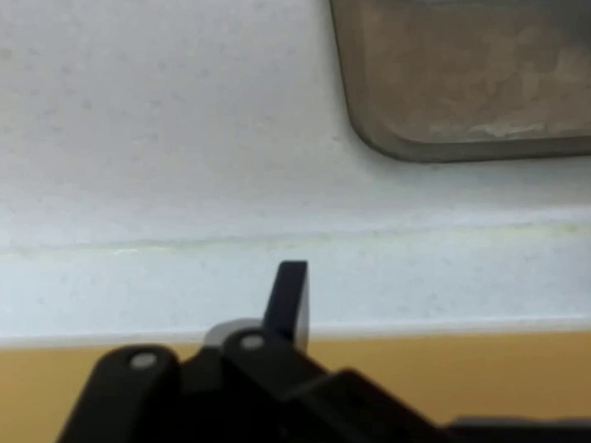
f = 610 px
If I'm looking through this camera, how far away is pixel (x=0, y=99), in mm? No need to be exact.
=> roughly 254mm
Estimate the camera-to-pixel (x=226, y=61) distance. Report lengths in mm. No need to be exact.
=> roughly 226mm
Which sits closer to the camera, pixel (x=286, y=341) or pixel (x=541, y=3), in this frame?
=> pixel (x=286, y=341)
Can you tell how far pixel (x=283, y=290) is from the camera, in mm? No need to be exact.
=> roughly 138mm
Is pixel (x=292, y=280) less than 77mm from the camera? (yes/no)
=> no
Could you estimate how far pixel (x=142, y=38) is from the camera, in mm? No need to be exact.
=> roughly 221mm
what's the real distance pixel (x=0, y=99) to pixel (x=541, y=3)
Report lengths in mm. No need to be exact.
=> roughly 211mm
